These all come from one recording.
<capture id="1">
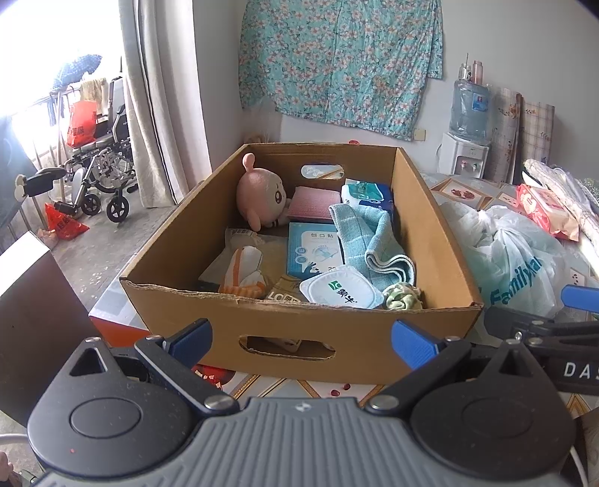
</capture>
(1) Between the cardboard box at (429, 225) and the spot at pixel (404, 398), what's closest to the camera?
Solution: The spot at pixel (404, 398).
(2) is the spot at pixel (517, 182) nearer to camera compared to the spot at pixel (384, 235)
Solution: No.
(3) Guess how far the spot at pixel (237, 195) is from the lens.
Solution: Approximately 41.0 centimeters.
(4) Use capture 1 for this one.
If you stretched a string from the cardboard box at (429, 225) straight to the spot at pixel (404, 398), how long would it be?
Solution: Approximately 25.0 centimeters.
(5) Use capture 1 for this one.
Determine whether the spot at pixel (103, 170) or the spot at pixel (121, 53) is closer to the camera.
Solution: The spot at pixel (121, 53).
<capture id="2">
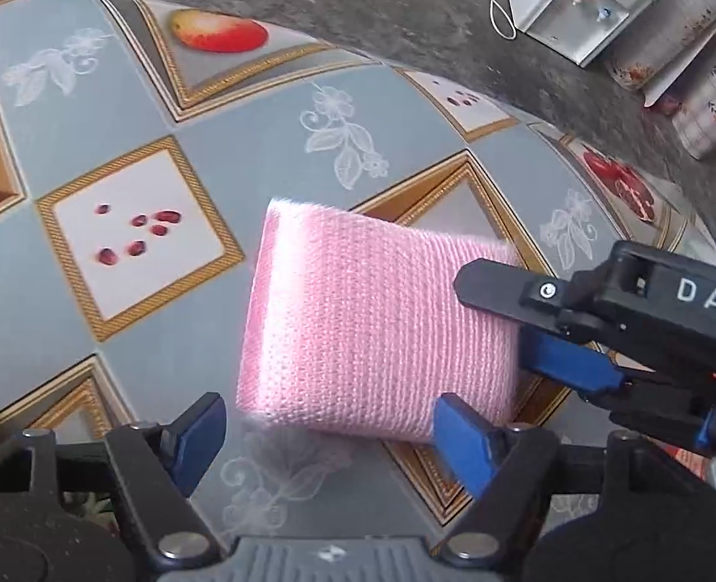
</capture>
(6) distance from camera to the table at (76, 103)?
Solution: Approximately 18.4 centimeters.
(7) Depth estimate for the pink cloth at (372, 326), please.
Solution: Approximately 15.3 centimeters.
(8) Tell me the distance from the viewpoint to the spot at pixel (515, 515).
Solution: Approximately 6.8 centimeters.
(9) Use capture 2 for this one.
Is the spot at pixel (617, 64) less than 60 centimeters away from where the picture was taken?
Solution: No.
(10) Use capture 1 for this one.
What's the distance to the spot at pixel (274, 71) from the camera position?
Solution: Approximately 152.7 centimeters.
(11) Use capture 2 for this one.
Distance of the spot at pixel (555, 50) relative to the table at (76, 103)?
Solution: Approximately 136.8 centimeters.
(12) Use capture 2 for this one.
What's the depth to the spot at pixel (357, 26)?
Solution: Approximately 93.7 centimeters.
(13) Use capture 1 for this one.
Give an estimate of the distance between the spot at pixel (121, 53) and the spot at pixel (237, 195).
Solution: Approximately 132.3 centimeters.
